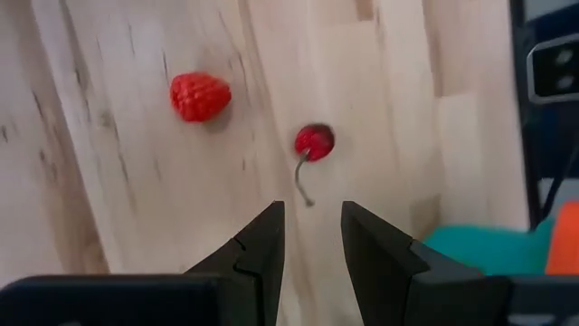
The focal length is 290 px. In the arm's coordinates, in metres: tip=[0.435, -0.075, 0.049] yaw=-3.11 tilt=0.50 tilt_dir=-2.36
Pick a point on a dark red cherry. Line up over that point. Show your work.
Dark red cherry: at (314, 142)
Where the gripper would land: (270, 198)
Error right in the picture ≈ 0.020 m
Error up in the picture ≈ 0.031 m
Picture right, in the arm's axes = (cos(yaw), sin(yaw)) = (cos(-3.11), sin(-3.11)) = (-1.000, -0.032)
Picture up, in the arm's axes = (-sin(yaw), cos(yaw)) = (0.032, -1.000)
Move = error right × picture right + error up × picture up = 0.020 × (-1.000, -0.032) + 0.031 × (0.032, -1.000) = (-0.019, -0.032) m
New position = tip + move = (0.435, -0.075) + (-0.019, -0.032) = (0.416, -0.107) m
Distance to move = √((-0.019)² + (-0.032)²) = 0.037 m
Lined up before moving (within 0.02 m)? 0.037 ≥ 0.02, so no
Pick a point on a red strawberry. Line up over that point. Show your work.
Red strawberry: at (200, 97)
Where the gripper would land: (270, 198)
Error right in the picture ≈ -0.039 m
Error up in the picture ≈ 0.049 m
Picture right, in the arm's axes = (cos(yaw), sin(yaw)) = (cos(-3.11), sin(-3.11)) = (-1.000, -0.032)
Picture up, in the arm's axes = (-sin(yaw), cos(yaw)) = (0.032, -1.000)
Move = error right × picture right + error up × picture up = -0.039 × (-1.000, -0.032) + 0.049 × (0.032, -1.000) = (0.041, -0.048) m
New position = tip + move = (0.435, -0.075) + (0.041, -0.048) = (0.476, -0.123) m
Distance to move = √(0.041² + (-0.048)²) = 0.063 m
Lined up before moving (within 0.02 m)? 0.063 ≥ 0.02, so no
